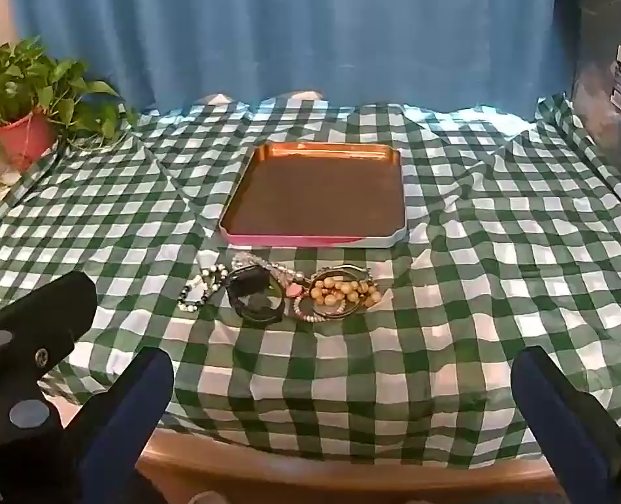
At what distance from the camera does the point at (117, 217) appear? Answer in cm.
about 59.9 cm
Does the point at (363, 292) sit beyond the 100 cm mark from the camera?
no
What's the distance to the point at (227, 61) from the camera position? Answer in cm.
about 79.9 cm
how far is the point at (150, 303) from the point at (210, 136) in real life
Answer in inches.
about 17.1 in
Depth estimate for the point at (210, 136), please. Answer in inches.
about 30.5 in
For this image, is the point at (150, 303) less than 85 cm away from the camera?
yes
